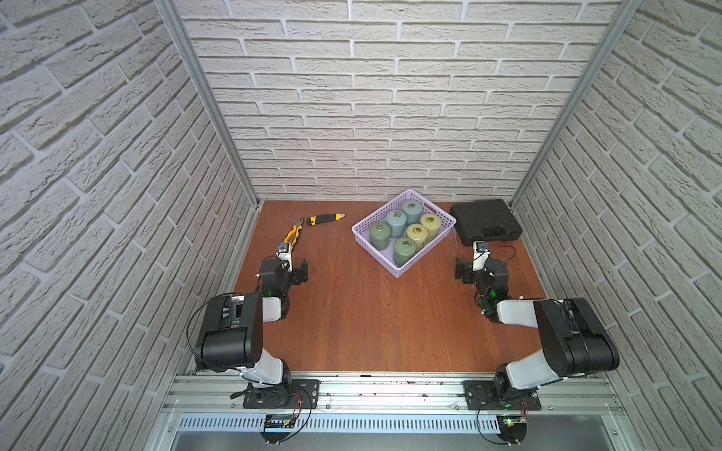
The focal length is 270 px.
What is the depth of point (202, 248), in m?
0.89
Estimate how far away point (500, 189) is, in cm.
121.9
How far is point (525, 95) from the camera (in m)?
0.90
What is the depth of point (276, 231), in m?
1.12
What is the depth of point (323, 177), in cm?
116.9
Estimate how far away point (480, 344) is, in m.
0.85
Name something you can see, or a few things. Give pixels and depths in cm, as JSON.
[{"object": "yellow black utility knife", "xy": [322, 217], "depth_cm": 115.4}, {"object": "black plastic tool case", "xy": [482, 221], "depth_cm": 109.7}]
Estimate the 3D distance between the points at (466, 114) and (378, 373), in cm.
89.9
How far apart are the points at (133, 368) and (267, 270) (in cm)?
36.4
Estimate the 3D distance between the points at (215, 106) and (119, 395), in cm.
83.7
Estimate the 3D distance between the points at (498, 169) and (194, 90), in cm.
113.3
